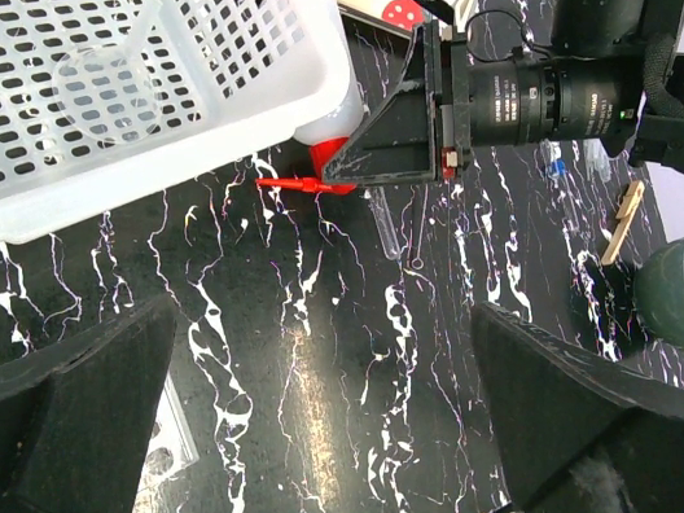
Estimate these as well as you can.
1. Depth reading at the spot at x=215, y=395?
0.315 meters
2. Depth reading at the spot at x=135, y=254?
0.302 meters
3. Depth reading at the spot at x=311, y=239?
0.381 meters
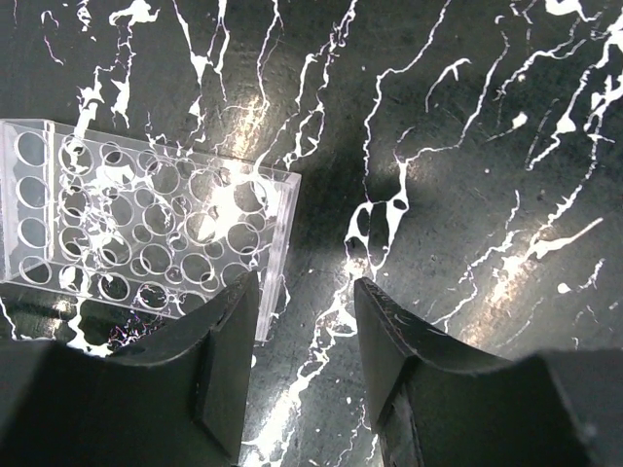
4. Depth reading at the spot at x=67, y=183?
0.195 meters
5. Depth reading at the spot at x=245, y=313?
0.118 meters
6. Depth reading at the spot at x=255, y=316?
0.142 meters
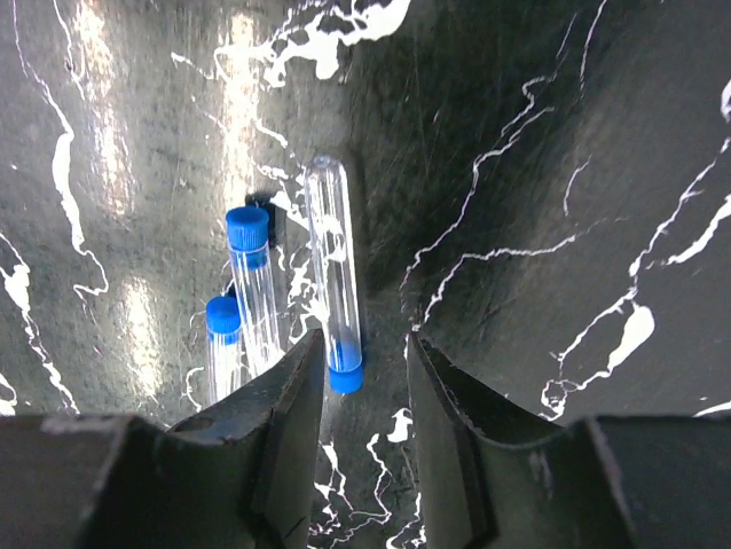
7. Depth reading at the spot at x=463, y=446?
0.060 meters
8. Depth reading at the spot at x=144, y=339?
0.195 meters
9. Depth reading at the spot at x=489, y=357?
0.159 meters
